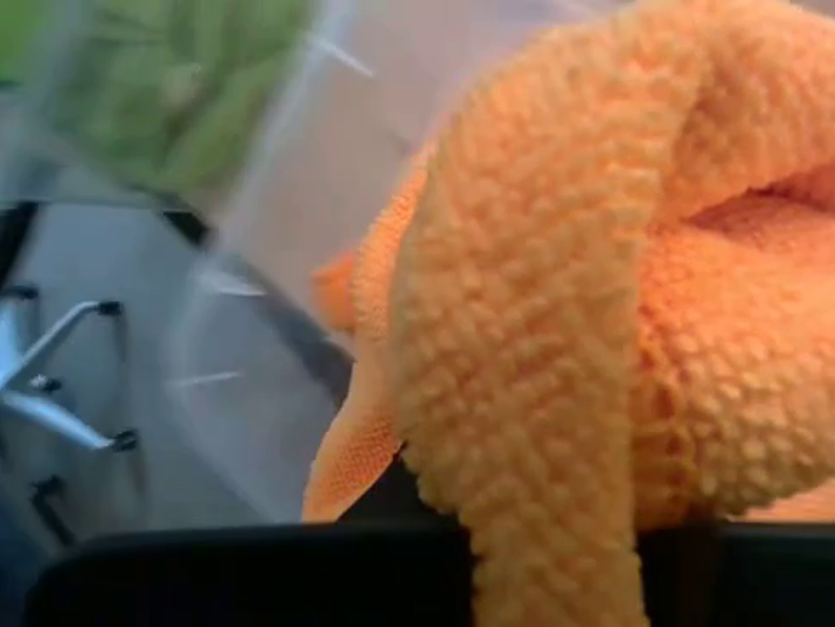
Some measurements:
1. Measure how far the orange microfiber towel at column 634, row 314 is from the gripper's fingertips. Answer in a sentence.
Distance is 5.3cm.
